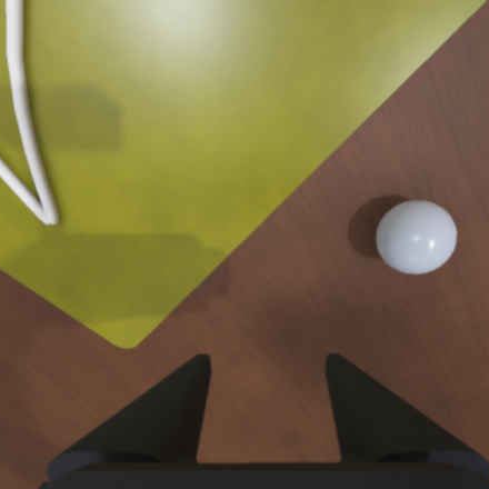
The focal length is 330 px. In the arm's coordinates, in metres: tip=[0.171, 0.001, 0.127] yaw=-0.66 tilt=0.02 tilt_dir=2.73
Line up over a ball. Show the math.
Ball: pixel (416, 237)
Where the gripper would land: (270, 253)
Error right in the picture ≈ 0.077 m
Error up in the picture ≈ 0.027 m
Picture right, in the arm's axes = (cos(yaw), sin(yaw)) = (cos(-0.66), sin(-0.66)) = (0.790, -0.613)
Picture up, in the arm's axes = (-sin(yaw), cos(yaw)) = (0.613, 0.790)
Move = error right * picture right + error up * picture up = 0.077 * (0.790, -0.613) + 0.027 * (0.613, 0.790) = (0.077, -0.026) m
New position = tip + move = (0.171, 0.001) + (0.077, -0.026) = (0.248, -0.025) m
Length of the move = sqrt(0.077^2 + (-0.026)^2) = 0.081 m
Already lined up (within 0.02 m)? 0.081 >= 0.02, so no
